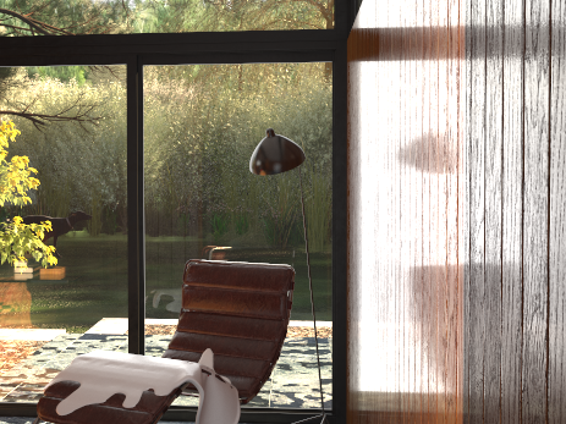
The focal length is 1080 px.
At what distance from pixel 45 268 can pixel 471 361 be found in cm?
440

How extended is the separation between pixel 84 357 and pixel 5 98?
1.77 meters

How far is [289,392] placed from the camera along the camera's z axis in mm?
5708

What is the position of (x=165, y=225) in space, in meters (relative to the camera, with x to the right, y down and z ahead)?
(-0.62, 0.07, 5.68)

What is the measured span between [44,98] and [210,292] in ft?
4.67

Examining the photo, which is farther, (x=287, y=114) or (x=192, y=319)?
(x=287, y=114)

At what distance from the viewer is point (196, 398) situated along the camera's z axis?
572 centimetres

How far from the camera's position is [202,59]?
5632 mm

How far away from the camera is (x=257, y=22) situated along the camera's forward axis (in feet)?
18.3

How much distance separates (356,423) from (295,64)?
1.94m

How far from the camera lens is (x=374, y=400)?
349 cm

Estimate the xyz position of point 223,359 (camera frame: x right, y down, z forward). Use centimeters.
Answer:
(-27, 67, 492)

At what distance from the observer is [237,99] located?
222 inches

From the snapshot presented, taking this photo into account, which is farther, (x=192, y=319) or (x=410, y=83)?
(x=192, y=319)

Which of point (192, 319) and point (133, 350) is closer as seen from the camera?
point (192, 319)

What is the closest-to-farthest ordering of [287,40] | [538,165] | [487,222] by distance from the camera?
[538,165] < [487,222] < [287,40]

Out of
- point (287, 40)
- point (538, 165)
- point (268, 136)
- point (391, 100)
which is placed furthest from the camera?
point (287, 40)

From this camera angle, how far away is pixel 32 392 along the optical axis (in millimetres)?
5688

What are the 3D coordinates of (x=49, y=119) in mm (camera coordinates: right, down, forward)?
(-1227, -491, 5617)

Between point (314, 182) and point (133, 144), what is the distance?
0.96m

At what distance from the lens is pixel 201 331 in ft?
16.7

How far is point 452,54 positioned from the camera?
170 centimetres

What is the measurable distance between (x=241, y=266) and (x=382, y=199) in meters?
2.02
